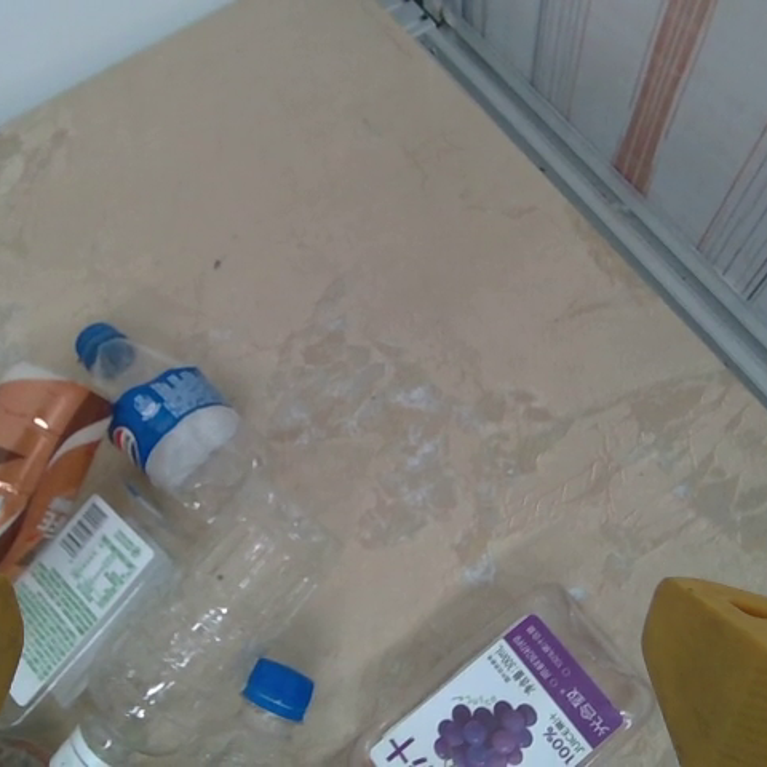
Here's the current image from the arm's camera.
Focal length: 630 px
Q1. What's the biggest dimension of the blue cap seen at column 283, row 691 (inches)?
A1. 1.2 in

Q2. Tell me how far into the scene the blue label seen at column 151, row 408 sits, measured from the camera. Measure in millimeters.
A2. 344 mm

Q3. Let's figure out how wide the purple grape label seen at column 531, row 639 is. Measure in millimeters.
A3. 17 mm

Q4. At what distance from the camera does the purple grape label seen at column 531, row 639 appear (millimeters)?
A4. 268 mm

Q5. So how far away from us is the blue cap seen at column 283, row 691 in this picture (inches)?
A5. 11.1 in

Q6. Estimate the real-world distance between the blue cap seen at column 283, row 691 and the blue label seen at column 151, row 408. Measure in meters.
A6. 0.159 m

